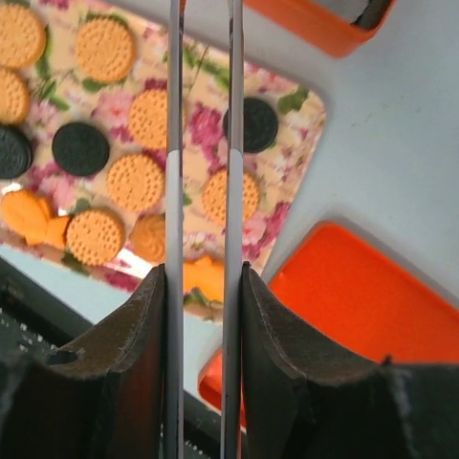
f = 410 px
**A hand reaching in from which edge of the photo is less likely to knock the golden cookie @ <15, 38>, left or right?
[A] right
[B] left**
A

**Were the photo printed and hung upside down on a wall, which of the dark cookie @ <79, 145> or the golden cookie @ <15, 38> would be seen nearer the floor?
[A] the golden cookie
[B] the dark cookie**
A

